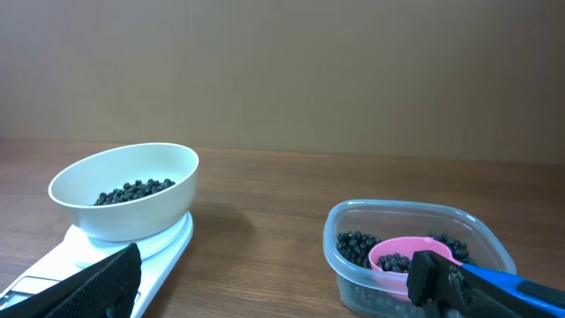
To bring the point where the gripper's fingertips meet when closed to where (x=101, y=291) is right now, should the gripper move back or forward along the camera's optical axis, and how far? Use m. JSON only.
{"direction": "back", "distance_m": 0.021}

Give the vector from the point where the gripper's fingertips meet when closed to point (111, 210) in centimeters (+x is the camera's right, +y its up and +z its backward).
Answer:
(-16.6, -1.7, -18.6)

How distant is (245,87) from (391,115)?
0.305 m

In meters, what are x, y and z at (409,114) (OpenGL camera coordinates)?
(0.259, 0.088, -0.569)

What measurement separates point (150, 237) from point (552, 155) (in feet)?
2.380

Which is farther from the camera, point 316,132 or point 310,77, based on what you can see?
point 316,132

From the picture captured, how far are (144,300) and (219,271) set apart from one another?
0.279ft

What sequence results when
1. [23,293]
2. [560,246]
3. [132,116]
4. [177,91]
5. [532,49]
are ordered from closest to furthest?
[23,293]
[560,246]
[532,49]
[177,91]
[132,116]

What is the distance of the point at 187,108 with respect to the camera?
0.648m

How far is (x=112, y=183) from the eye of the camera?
40.5cm

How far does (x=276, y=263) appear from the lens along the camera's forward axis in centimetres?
34.4

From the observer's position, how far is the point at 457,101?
0.543 m

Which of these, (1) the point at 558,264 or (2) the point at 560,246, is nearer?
(1) the point at 558,264

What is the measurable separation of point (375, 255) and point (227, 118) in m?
0.451

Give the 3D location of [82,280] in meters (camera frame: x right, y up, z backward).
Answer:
(-0.048, -0.030, -0.069)

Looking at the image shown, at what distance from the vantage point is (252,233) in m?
0.394

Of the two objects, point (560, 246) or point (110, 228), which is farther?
point (560, 246)

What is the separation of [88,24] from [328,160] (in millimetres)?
587

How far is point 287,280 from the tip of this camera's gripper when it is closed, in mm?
248

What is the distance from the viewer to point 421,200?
45.9 cm

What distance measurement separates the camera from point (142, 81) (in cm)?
64.0

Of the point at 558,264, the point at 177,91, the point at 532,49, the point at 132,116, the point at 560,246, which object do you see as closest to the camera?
the point at 558,264

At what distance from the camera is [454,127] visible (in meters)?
0.565

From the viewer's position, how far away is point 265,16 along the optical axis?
0.540 m

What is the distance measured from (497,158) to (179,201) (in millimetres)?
611

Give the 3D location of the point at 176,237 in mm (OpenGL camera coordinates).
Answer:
(-125, -95, -345)

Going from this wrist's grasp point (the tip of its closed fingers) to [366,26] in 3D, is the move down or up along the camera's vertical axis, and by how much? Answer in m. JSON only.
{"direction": "up", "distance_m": 0.275}
